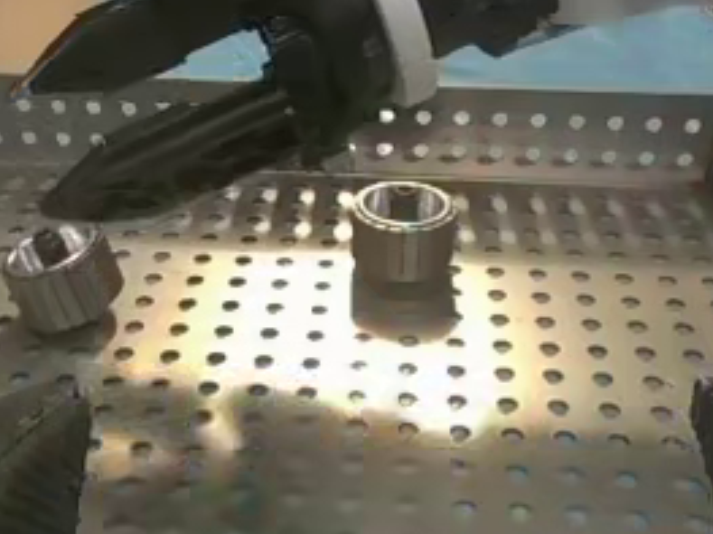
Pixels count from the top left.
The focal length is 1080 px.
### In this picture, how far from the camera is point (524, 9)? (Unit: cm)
Looks like 30.0 cm.

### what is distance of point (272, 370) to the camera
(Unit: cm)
The camera is 32.0 cm from point (272, 370).

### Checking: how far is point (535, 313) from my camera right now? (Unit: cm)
Somewhere near 34.6 cm.

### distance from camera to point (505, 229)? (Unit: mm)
I'd estimate 392 mm.

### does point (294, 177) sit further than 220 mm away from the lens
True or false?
True.

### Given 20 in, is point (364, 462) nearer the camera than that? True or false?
True.

